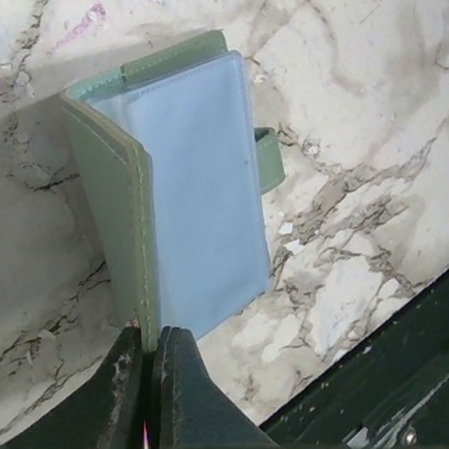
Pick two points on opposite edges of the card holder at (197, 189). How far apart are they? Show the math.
Actual span ≈ 10.2 cm
Edges: (148, 56), (224, 319)
Span in pixels = √((224 − 148)² + (319 − 56)²) = 274 px
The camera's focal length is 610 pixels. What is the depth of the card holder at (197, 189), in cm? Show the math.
Distance from the camera = focal length × actual span / span in pixels = 610 × 10.2 / 274 = 22.7 cm
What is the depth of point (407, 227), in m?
0.331
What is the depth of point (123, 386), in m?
0.102
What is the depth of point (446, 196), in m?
0.349
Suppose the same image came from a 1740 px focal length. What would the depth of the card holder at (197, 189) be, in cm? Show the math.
Distance from the camera = focal length × actual span / span in pixels = 1740 × 10.2 / 274 = 64.8 cm
